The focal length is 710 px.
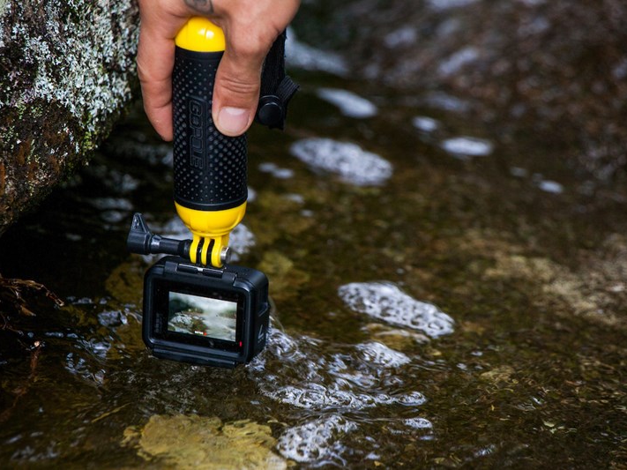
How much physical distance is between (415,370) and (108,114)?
42.7 inches

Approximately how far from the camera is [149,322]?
1.71 meters

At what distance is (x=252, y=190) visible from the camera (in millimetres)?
2851

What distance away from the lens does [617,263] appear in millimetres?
2632

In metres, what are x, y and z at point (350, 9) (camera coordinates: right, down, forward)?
(0.26, -1.56, 4.93)

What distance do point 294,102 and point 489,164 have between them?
41.9 inches

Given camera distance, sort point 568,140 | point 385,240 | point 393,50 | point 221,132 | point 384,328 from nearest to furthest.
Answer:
point 221,132
point 384,328
point 385,240
point 568,140
point 393,50

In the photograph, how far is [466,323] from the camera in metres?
2.18

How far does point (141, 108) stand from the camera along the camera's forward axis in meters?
3.30

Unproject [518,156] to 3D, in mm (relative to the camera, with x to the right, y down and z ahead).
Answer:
(1016, -388, 3541)

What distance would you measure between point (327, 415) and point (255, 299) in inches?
12.6

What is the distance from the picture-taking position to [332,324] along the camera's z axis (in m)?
2.09

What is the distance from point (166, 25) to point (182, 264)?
55 centimetres

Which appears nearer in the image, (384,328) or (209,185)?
(209,185)

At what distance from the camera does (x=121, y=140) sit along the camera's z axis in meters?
2.97

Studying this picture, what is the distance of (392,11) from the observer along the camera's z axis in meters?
4.78

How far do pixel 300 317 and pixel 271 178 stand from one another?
100 centimetres

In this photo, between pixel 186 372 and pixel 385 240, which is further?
pixel 385 240

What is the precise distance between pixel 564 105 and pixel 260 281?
9.25ft

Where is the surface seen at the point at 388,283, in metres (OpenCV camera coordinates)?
(0.25, 0.16, 2.35)

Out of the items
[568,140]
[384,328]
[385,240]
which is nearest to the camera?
[384,328]

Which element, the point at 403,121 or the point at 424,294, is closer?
the point at 424,294

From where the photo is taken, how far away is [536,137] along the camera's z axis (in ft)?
12.4
